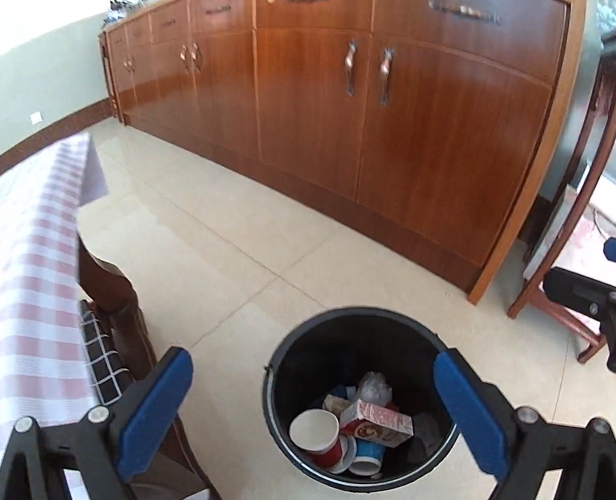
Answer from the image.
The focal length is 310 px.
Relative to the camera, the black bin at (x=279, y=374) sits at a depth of 34 cm.
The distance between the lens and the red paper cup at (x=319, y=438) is 35 cm.
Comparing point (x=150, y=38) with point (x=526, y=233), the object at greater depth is point (x=150, y=38).
